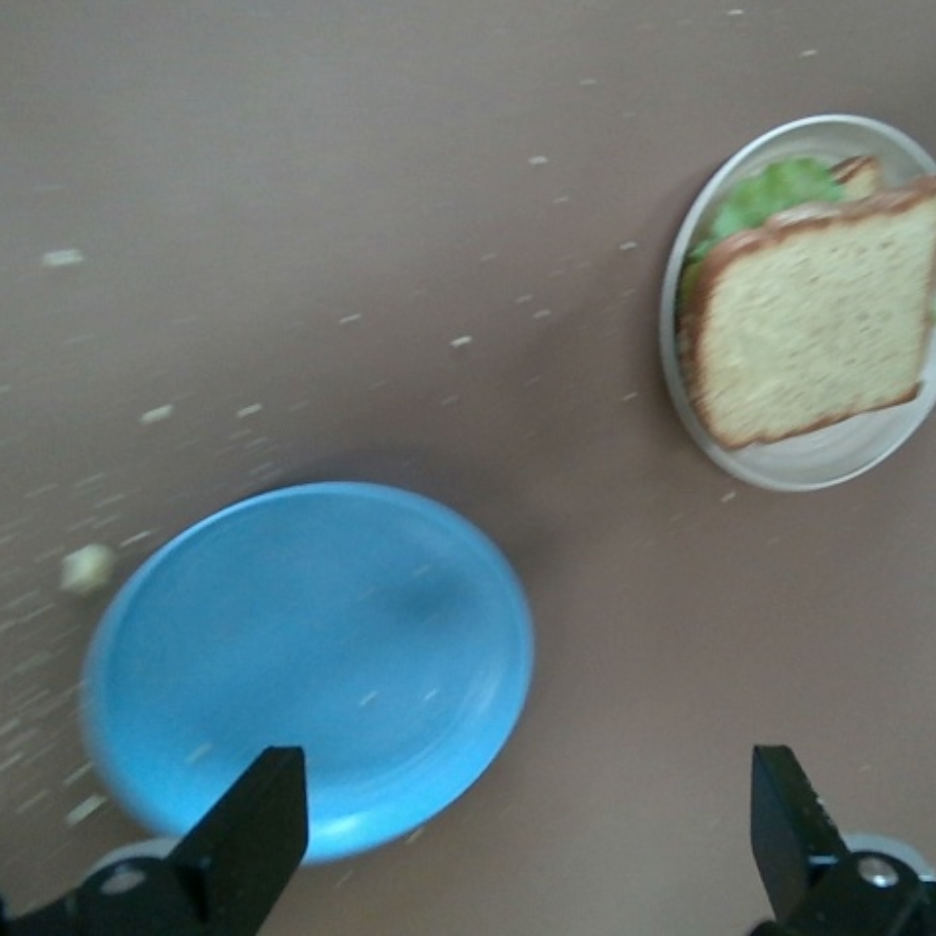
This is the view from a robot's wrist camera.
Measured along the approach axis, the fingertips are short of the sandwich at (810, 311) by 21 centimetres.
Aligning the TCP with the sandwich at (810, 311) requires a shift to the right.
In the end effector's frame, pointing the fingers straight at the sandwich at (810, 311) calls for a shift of 12 centimetres to the right and 12 centimetres up.
